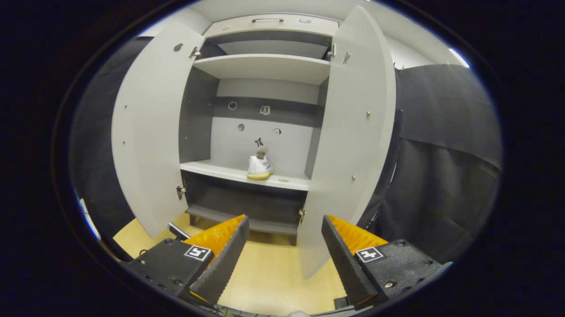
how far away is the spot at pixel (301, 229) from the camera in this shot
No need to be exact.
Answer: 43 cm
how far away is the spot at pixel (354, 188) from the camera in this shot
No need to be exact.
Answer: 19 cm
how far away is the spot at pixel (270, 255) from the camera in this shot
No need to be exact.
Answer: 44 cm
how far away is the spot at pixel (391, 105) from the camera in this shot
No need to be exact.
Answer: 12 cm
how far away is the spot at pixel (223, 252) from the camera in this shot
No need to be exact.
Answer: 7 cm
